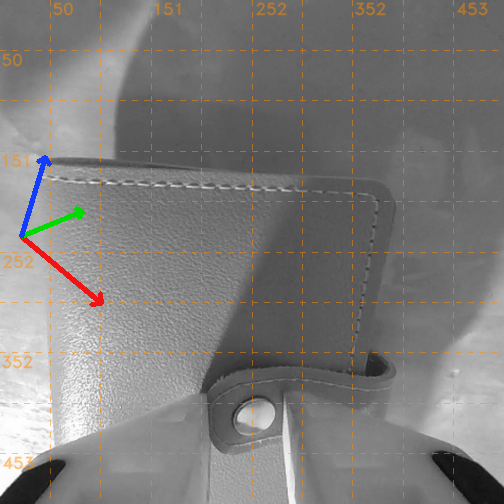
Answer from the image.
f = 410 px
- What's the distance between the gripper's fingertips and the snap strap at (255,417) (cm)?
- 0.7 centimetres
